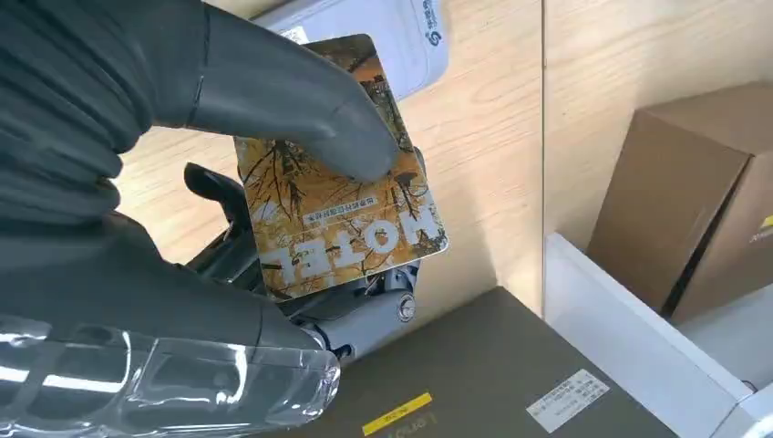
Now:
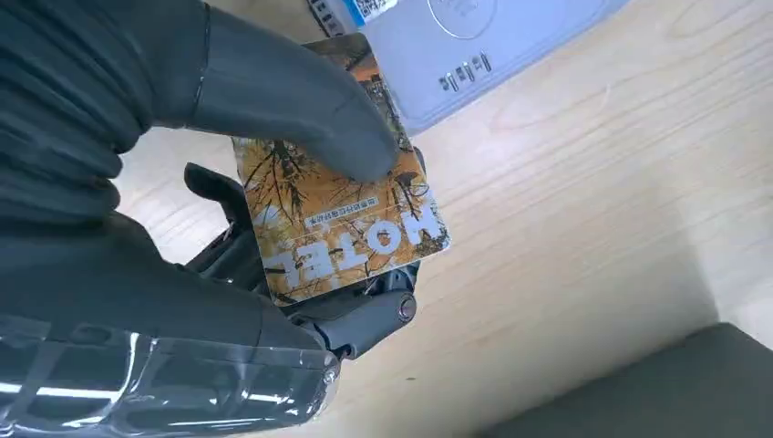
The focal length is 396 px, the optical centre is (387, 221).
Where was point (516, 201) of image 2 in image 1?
hidden
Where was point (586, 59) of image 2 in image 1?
[424, 107]
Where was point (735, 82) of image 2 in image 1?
[503, 134]
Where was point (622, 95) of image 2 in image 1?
[443, 132]
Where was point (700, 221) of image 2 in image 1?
[487, 217]
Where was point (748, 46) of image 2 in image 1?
[508, 115]
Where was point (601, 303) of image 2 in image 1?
[428, 271]
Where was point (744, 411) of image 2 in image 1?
[502, 335]
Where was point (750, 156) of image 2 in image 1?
[512, 179]
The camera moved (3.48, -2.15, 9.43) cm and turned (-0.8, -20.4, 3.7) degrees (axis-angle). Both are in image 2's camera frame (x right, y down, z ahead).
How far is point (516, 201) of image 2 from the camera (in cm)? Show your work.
In image 1: hidden, so can't triangulate
Depth: about 23.6 cm
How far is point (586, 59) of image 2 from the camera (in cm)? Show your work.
In image 1: (424, 107)
Lens distortion: small
Without the rotation = (424, 107) rotated by (0.8, 20.4, -3.7) degrees = (569, 82)
Parallax in y = 82 - 59 = 23 px
Pixels from centre = 82 - 221 = -139 px
Depth = (focal length * move down - pixels from centre * move ahead) / parallax = (396 * (-2.15) - (-139) * 9.43) / 23 = (-851.4 - (-1310.77)) / 23 = 459.37 / 23 = 20.0 cm
